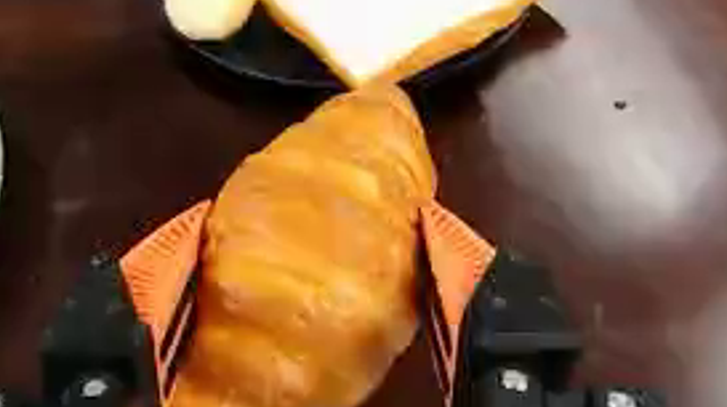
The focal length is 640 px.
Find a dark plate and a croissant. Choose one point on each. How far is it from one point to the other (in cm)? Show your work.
Dark plate: at (262, 51), depth ≈ 37.4 cm
Croissant: at (302, 309), depth ≈ 15.2 cm
Difference in the image plane ≈ 8.9 cm
Depth difference = 37.4 - 15.2 = 22.2 cm
Distance = sqrt(difference in the image plane^2 + depth difference^2) = sqrt(8.9^2 + 22.2^2) = 23.9 cm
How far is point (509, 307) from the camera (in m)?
0.136
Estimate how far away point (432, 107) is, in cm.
35.3
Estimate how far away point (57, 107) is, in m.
0.358
